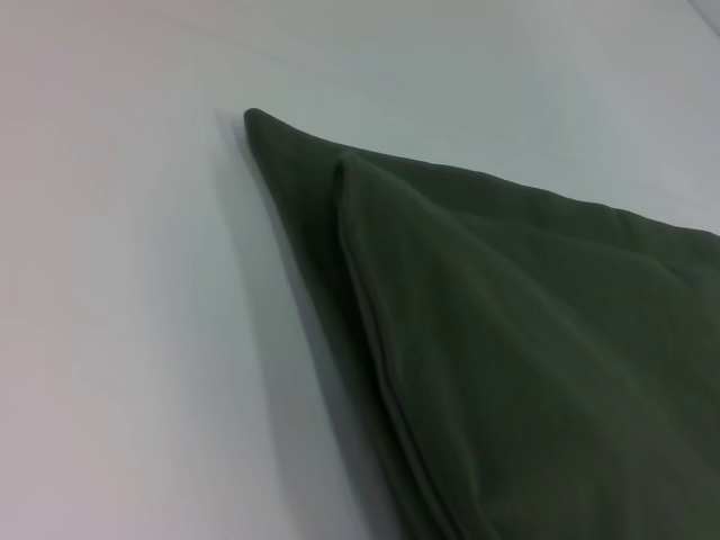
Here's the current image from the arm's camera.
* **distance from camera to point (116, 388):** 0.186 m
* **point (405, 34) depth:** 0.420 m
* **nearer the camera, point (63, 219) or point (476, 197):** point (63, 219)
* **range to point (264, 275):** 0.240 m
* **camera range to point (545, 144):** 0.429 m
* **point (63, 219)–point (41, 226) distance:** 0.007 m
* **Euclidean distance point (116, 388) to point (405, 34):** 0.308 m
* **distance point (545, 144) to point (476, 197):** 0.112 m
